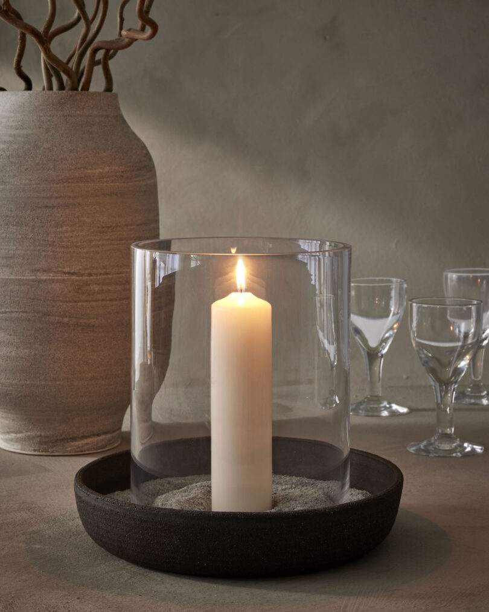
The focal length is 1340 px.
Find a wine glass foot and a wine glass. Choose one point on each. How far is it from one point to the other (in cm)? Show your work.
Wine glass foot: at (444, 447), depth ≈ 161.3 cm
Wine glass: at (445, 362), depth ≈ 155.8 cm
Gap in the image plane ≈ 10.5 cm
Depth gap = 161.3 − 155.8 = 5.5 cm
Distance = √(gap in the image plane² + depth gap²) = √(10.5² + 5.5²) = 11.9 cm
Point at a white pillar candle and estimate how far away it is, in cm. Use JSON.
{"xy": [240, 401], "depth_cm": 116.2}
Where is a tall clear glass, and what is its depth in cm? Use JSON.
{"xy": [241, 366], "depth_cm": 115.8}
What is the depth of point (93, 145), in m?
1.61
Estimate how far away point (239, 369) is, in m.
1.16
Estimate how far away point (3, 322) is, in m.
1.61
